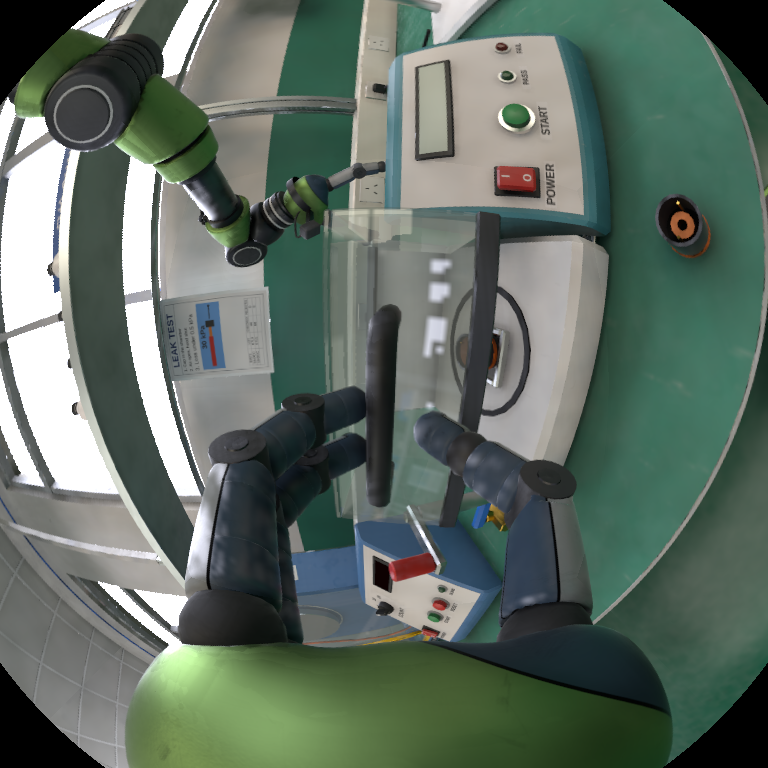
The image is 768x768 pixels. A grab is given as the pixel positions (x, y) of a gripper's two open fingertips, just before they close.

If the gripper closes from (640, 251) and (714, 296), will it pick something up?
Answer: No

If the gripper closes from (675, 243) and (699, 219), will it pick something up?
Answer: No

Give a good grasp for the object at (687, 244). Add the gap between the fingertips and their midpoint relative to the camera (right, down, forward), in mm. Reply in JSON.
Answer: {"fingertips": [[661, 254], [713, 207]], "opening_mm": 56, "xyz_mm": [191, -96, 86]}

